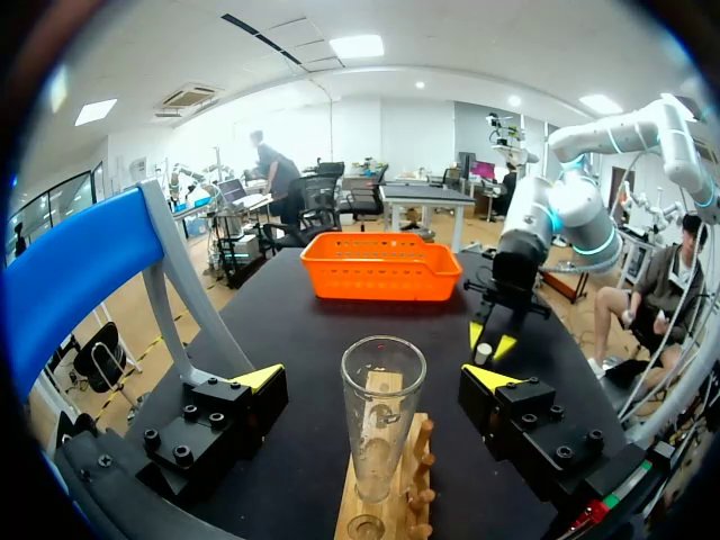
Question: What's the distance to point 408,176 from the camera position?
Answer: It's 345.0 cm away.

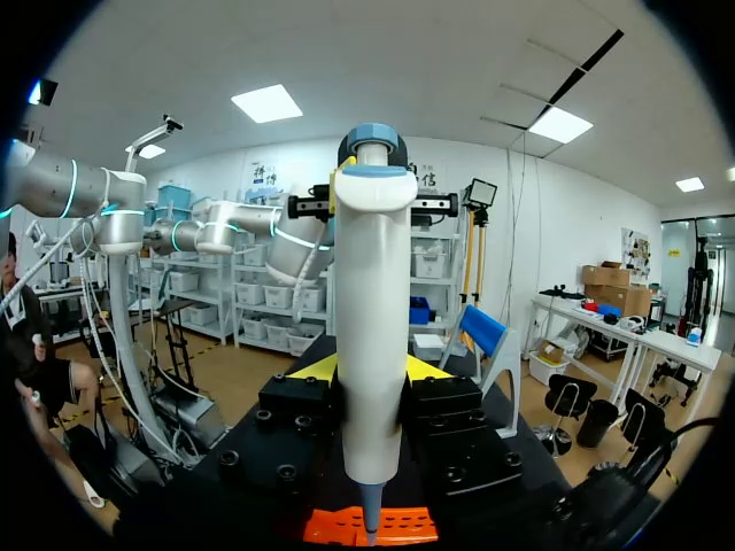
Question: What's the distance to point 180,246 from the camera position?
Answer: It's 68.9 cm away.

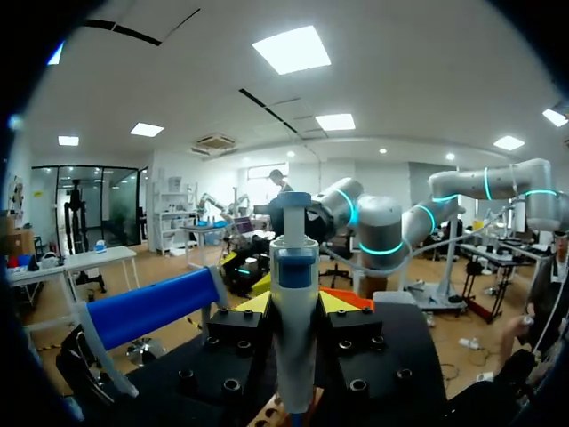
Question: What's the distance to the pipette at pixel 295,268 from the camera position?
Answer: It's 8.7 cm away.

